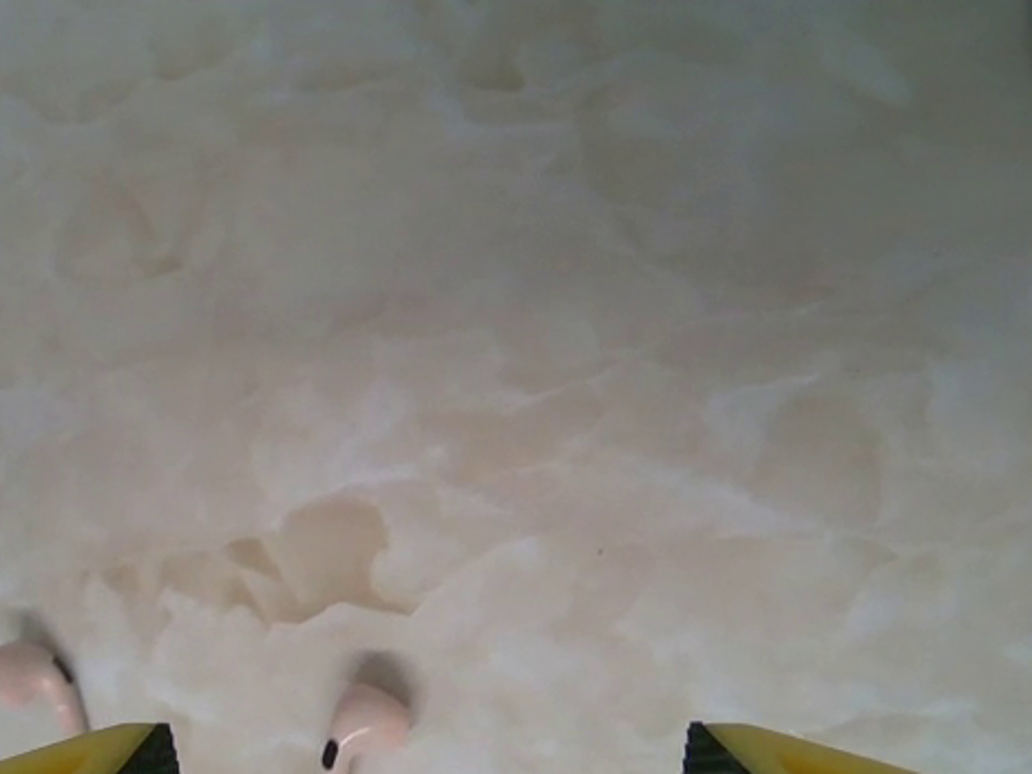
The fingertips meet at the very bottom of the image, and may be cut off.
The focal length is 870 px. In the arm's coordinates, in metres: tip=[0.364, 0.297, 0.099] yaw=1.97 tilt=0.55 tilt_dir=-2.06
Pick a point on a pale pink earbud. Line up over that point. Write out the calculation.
Pale pink earbud: at (20, 673)
Spot straight below the gripper: (583, 599)
Error right in the picture: about -0.133 m
Error up in the picture: about -0.025 m
Picture right, in the arm's axes = (cos(yaw), sin(yaw)) = (cos(1.97), sin(1.97)) = (-0.389, 0.921)
Picture up, in the arm's axes = (-sin(yaw), cos(yaw)) = (-0.921, -0.389)
Move = error right * picture right + error up * picture up = -0.133 * (-0.389, 0.921) + (-0.025) * (-0.921, -0.389) = (0.075, -0.113) m
New position = tip + move = (0.364, 0.297) + (0.075, -0.113) = (0.439, 0.184) m
Length of the move = sqrt(0.075^2 + (-0.113)^2) = 0.136 m
Lined up already (within 0.02 m)? 0.136 >= 0.02, so no
